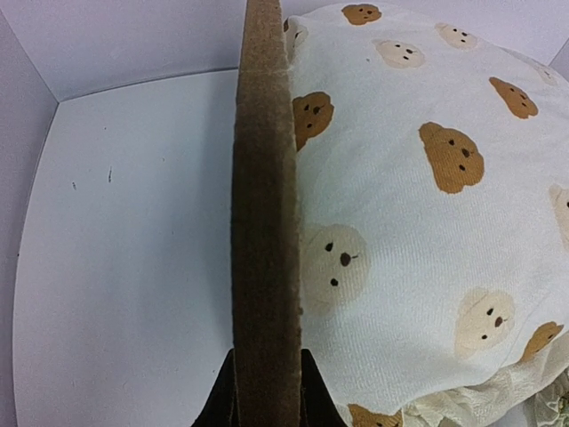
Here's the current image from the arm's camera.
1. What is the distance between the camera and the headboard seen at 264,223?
0.075 meters
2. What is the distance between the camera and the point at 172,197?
0.370 meters
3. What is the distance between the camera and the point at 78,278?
0.320 meters
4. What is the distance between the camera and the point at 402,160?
0.130 meters
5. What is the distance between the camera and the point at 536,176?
0.124 meters
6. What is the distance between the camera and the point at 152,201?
0.366 meters
